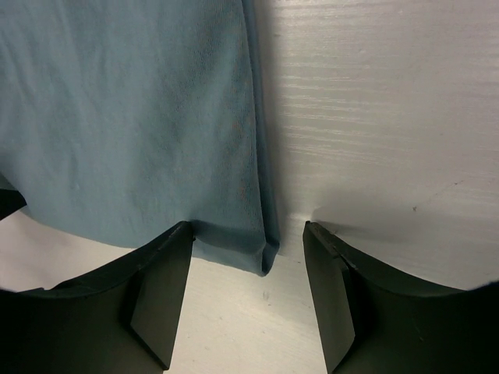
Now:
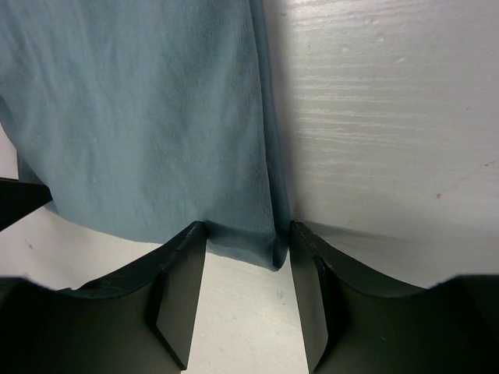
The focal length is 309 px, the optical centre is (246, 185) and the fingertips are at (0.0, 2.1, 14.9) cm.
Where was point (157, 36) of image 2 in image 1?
[152, 51]
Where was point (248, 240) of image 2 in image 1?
[237, 247]
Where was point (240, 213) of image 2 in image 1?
[230, 222]
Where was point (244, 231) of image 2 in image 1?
[234, 239]
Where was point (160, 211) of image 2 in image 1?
[149, 220]
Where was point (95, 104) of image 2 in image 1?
[79, 110]
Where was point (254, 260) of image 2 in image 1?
[242, 266]
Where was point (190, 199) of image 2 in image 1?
[180, 209]
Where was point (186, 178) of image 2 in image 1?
[177, 189]
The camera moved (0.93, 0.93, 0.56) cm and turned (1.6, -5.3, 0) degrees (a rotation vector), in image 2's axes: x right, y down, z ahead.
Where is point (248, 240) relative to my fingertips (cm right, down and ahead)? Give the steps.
In image 1: (237, 247)
Lens distortion: small
Corrected for the turn = (237, 247) rotated by (-1.6, 5.3, 0) degrees = (266, 256)
Parallax in x = 266 - 248 = 18 px
Pixels from centre = 266 - 246 = 20 px
Depth = (focal length · move right - pixels from centre · move ahead) / parallax = (309 · 0.93 - 20 · 0.56) / 18 = (287.37 - 11.2) / 18 = 276.17 / 18 = 15.3 cm
Right of the camera = (x - centre x) · depth / focal length = (248 - 246) · 15.3 / 309 = 0.1 cm
Down from the camera = (y - centre y) · depth / focal length = (240 - 185) · 15.3 / 309 = 2.7 cm
From the fingertips = (right, down, depth) - fingertips = (0.1, 2.7, 15.3) - (0.0, 2.1, 14.9) = (0.1, 0.6, 0.4) cm
Is that point where the fingertips would close? yes
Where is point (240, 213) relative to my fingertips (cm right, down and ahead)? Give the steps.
In image 1: (230, 222)
Lens distortion: small
Corrected for the turn = (230, 222) rotated by (-1.6, 5.3, 0) degrees = (259, 231)
Parallax in x = 259 - 240 = 19 px
Pixels from centre = 259 - 246 = 13 px
Depth = (focal length · move right - pixels from centre · move ahead) / parallax = (309 · 0.93 - 13 · 0.56) / 19 = (287.37 - 7.28) / 19 = 280.09 / 19 = 14.7 cm
Right of the camera = (x - centre x) · depth / focal length = (240 - 246) · 14.7 / 309 = -0.3 cm
Down from the camera = (y - centre y) · depth / focal length = (213 - 185) · 14.7 / 309 = 1.3 cm
From the fingertips = (right, down, depth) - fingertips = (-0.3, 1.3, 14.7) - (0.0, 2.1, 14.9) = (-0.3, -0.8, -0.2) cm
Is that point where the fingertips would close? yes
